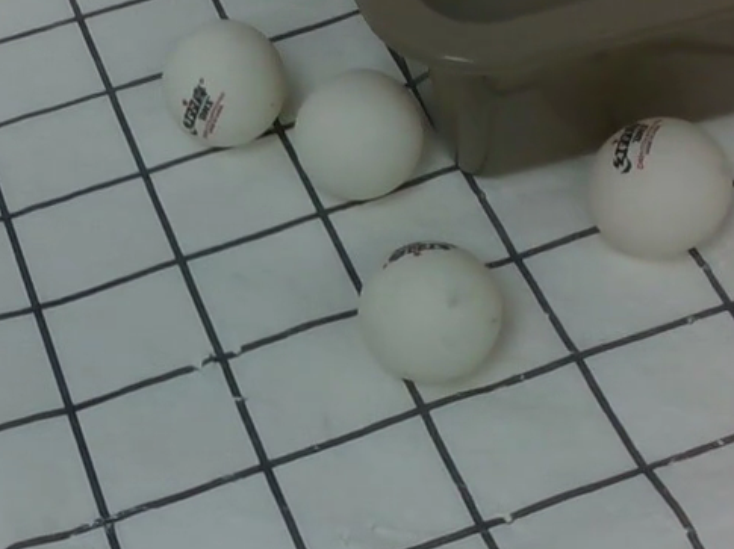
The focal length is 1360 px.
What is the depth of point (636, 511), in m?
0.368
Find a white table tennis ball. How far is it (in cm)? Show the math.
Position in the image: (662, 180)
Endpoints: (589, 189), (731, 189)
Size in pixels = 731 - 589 = 142 px
Actual size ~ 3.9 cm
Depth = focal length * actual size / size in pixels = 1360 * 3.9 / 142 = 37.4 cm
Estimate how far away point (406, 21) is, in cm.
35.2
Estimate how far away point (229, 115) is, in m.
0.431
